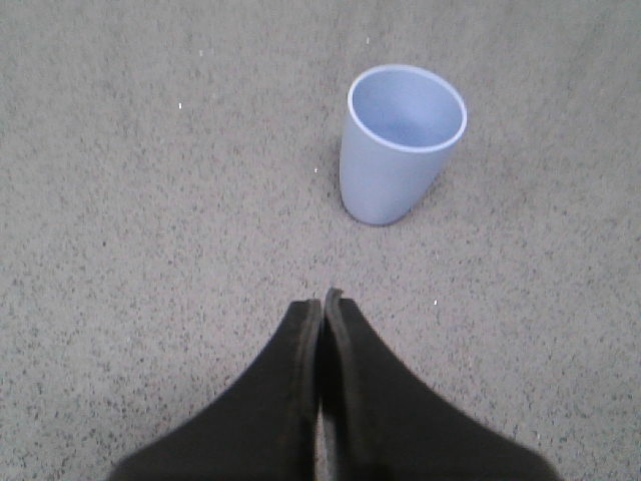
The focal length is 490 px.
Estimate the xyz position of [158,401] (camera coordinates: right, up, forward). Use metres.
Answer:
(-0.097, -0.110, 0.296)

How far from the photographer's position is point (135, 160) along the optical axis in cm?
39.3

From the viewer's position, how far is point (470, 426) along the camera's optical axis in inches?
2.68

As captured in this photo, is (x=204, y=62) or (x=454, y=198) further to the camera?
(x=204, y=62)

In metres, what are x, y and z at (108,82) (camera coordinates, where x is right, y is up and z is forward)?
(-0.188, 0.120, 0.437)

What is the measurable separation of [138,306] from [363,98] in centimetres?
20.6

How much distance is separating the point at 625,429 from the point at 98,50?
1.698 ft

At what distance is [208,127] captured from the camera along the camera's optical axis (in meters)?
0.422

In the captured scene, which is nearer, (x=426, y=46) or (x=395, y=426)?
(x=395, y=426)

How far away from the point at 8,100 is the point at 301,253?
0.278 meters

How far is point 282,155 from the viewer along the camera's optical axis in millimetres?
415

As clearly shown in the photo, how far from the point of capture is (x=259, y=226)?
1.223 feet

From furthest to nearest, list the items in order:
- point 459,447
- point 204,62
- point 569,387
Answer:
1. point 204,62
2. point 569,387
3. point 459,447

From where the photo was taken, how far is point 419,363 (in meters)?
0.329

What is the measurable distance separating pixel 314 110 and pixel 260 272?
173 mm

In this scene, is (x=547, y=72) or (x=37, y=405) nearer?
(x=37, y=405)

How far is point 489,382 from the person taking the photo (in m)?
0.328

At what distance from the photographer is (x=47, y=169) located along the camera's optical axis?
0.377 metres

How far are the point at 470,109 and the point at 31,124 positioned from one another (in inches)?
15.23

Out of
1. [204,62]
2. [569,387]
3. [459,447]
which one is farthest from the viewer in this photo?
[204,62]

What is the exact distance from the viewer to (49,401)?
0.948 ft

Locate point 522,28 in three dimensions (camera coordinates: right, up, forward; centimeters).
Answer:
(23.0, 21.7, 56.6)

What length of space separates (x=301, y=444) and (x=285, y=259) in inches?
11.51
